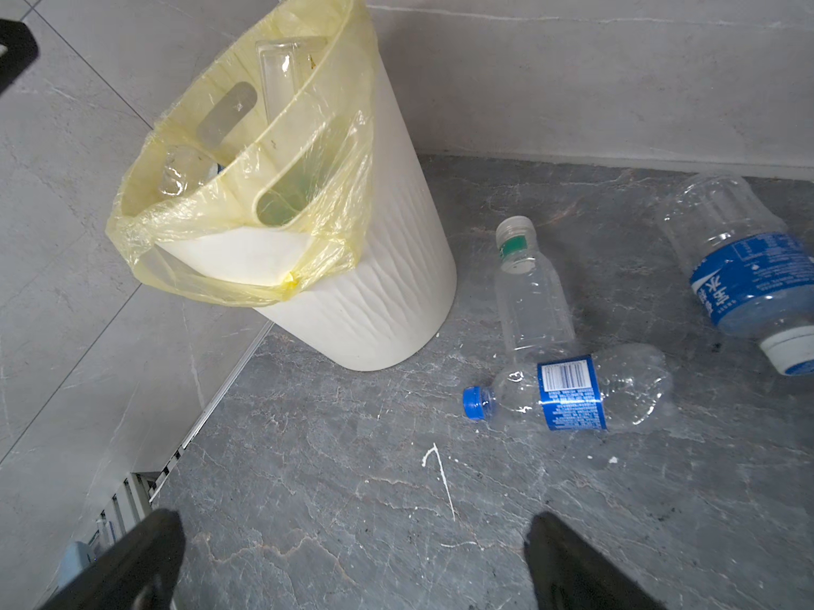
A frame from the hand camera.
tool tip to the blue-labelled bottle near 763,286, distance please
~33.6 centimetres
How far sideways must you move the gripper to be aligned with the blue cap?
11.9 centimetres to the right
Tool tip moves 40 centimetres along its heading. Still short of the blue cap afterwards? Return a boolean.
False
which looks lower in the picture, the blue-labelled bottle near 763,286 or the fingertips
The fingertips
